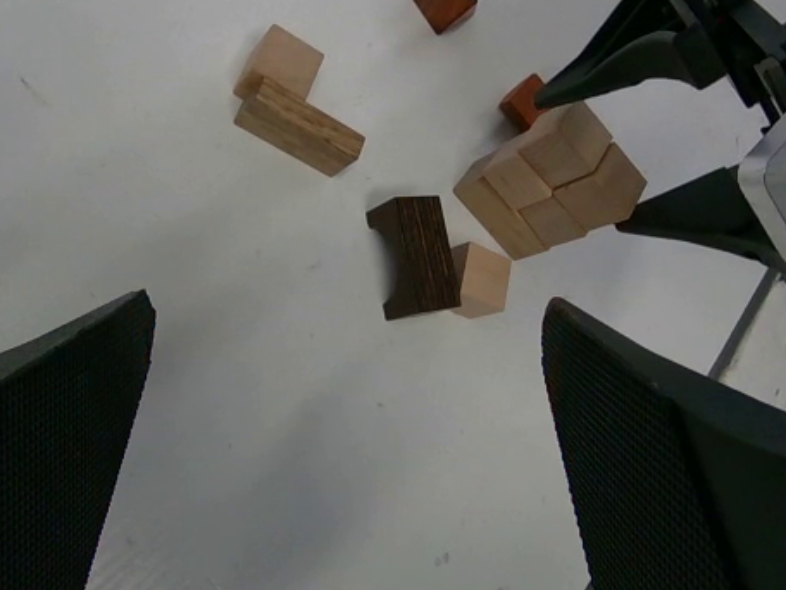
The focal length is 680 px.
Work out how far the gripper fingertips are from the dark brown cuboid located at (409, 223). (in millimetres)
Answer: 197 mm
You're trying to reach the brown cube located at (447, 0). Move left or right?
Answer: right
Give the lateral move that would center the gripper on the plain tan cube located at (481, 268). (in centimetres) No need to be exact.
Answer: 6 cm right
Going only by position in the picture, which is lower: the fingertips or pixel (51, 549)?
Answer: pixel (51, 549)
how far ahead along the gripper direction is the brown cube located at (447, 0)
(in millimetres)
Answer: 285 mm
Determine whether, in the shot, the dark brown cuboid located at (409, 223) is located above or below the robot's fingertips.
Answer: above
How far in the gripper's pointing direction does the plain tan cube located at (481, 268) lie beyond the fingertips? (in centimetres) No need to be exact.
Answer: 13 cm
